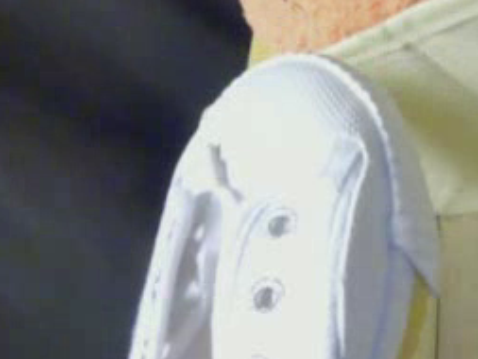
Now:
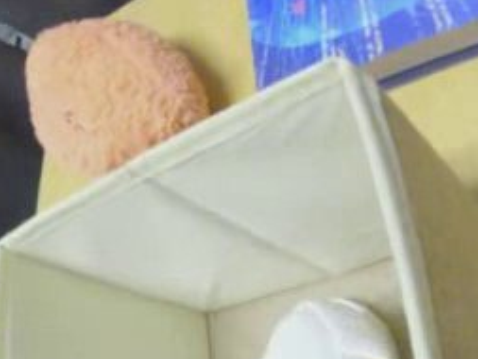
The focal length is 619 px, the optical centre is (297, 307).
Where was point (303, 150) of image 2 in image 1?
out of view
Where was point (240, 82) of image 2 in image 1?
out of view
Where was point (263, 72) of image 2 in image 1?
out of view
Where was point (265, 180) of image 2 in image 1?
out of view
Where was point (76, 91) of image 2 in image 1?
out of view
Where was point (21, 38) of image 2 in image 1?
out of view
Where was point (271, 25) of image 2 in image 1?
out of view
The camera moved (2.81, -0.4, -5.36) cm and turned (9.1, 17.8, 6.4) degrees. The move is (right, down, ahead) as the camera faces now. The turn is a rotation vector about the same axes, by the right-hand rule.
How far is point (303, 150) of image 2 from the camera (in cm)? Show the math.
In image 1: out of view, so can't triangulate
Depth ~ 22.6 cm
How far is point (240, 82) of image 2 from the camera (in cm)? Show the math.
In image 1: out of view, so can't triangulate
Depth ~ 46.2 cm
